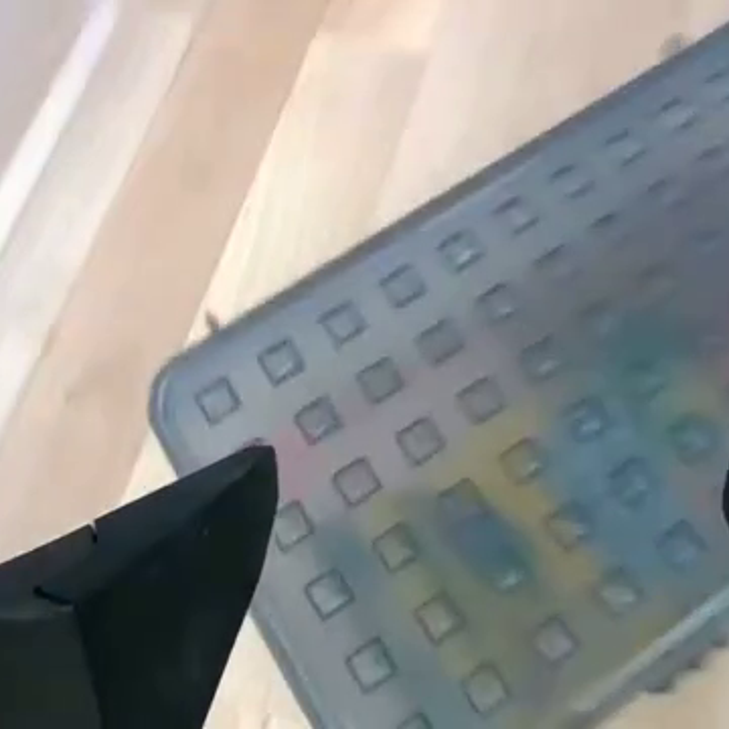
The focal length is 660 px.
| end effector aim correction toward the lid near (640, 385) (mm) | 34 to the right, then 3 up |
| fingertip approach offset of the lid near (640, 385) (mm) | 39 |
